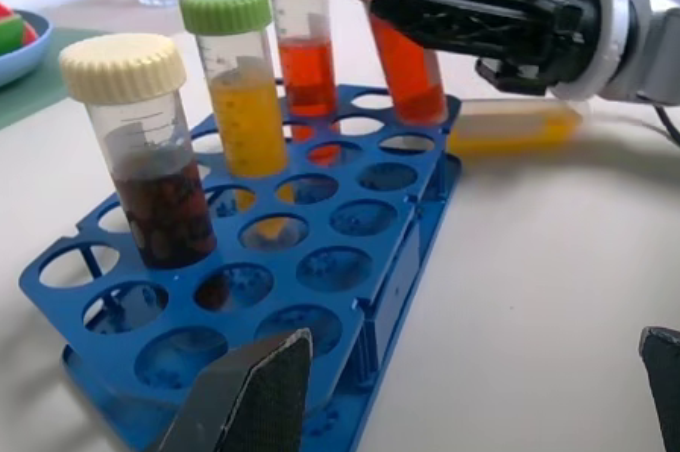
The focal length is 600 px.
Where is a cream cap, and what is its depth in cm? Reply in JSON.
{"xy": [114, 69], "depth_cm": 17.6}
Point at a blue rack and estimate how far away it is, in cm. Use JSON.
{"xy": [327, 251], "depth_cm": 23.2}
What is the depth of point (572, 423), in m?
0.21
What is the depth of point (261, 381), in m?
0.08
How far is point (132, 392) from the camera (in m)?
0.18
